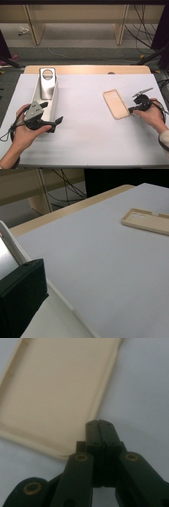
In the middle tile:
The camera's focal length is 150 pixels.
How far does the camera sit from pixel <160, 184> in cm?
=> 105.0
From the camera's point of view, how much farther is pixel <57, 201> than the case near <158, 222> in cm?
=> 179.0
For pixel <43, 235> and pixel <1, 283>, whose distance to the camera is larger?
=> pixel <43, 235>
